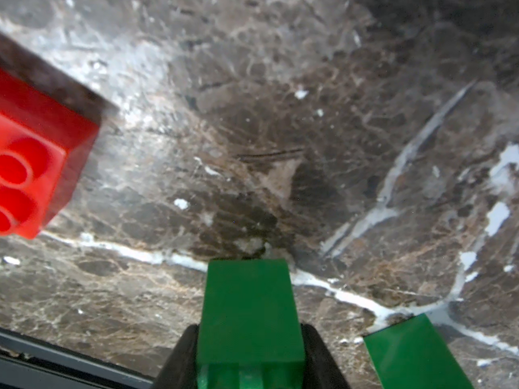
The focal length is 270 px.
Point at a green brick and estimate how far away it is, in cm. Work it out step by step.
Pixel: (250, 361)
Opposite edges: (198, 338), (302, 338)
Span in pixels = 302 - 198 = 104 px
True span ≈ 3.1 cm
Distance from the camera = focal length · true span / span in pixels = 270 · 3.1 / 104 = 8.0 cm
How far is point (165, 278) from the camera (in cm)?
11.0
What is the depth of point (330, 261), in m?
0.110
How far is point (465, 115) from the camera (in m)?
0.086
